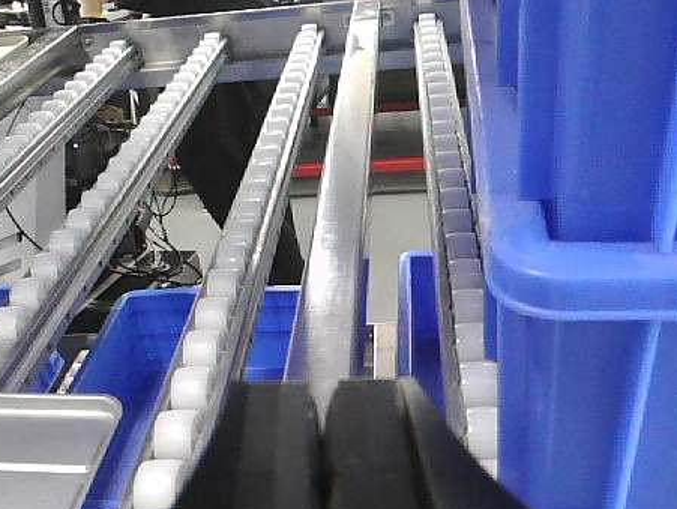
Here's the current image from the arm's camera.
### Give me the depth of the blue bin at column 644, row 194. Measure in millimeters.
Roughly 221 mm.

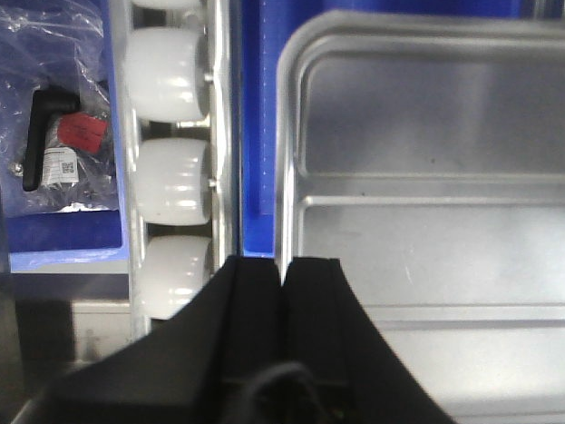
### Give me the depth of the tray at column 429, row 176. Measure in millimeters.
Roughly 142 mm.

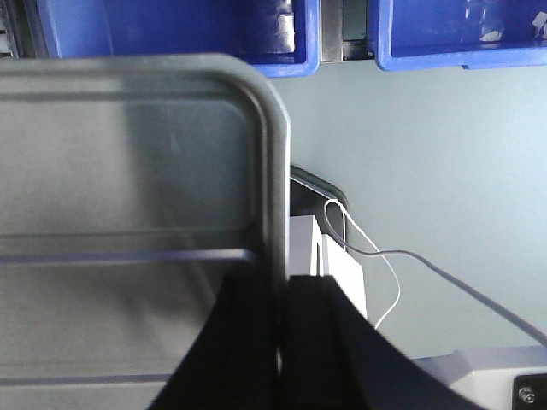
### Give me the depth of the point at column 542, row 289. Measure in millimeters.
Roughly 1050 mm.

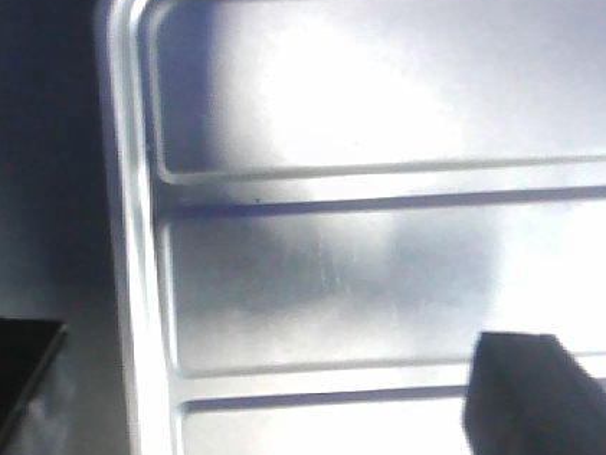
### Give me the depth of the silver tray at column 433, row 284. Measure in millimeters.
Roughly 159 mm.

